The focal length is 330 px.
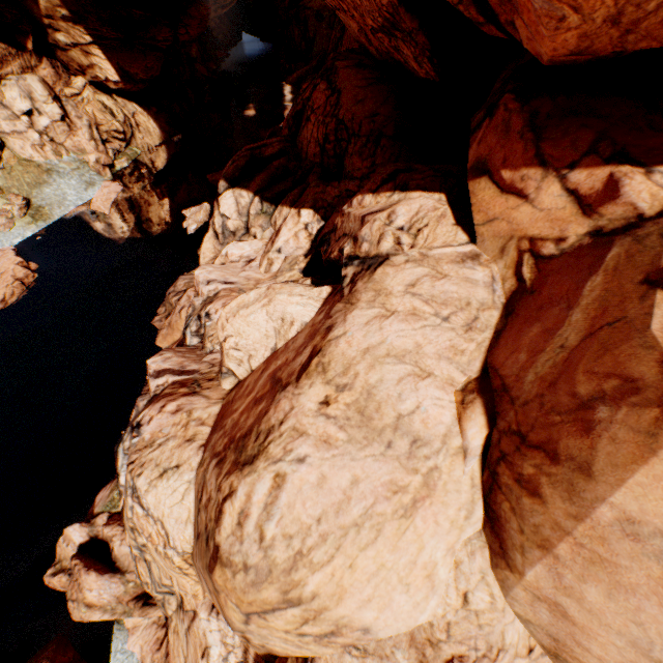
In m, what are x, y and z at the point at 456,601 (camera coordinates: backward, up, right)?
(-4.23, -3.45, 1.59)

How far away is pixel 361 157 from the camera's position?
12.4 meters

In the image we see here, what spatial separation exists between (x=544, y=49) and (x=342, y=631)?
9207 mm

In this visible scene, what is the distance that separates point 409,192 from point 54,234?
2425cm

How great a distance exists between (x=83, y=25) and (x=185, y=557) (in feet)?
109

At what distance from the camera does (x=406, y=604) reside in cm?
422

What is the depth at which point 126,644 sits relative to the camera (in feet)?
31.8

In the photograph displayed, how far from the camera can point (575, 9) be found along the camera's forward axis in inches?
165

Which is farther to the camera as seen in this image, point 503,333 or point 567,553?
point 503,333

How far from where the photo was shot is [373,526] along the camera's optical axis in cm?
434

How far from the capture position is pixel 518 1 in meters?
5.27

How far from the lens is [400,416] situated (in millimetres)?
4938

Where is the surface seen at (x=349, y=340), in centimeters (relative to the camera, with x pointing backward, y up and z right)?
(-560, -15, 31)

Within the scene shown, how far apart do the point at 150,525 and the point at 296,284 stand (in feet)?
18.8

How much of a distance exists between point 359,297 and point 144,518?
232 inches

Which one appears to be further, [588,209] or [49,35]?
[49,35]

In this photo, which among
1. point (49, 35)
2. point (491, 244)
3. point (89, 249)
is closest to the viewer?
point (491, 244)

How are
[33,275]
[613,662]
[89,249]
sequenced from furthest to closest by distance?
[89,249]
[33,275]
[613,662]

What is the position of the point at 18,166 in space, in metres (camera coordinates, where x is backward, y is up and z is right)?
(-22.81, 11.37, -21.56)

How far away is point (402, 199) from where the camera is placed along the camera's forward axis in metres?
8.16

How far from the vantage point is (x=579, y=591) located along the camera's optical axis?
3.52 m

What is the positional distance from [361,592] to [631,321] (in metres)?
4.62
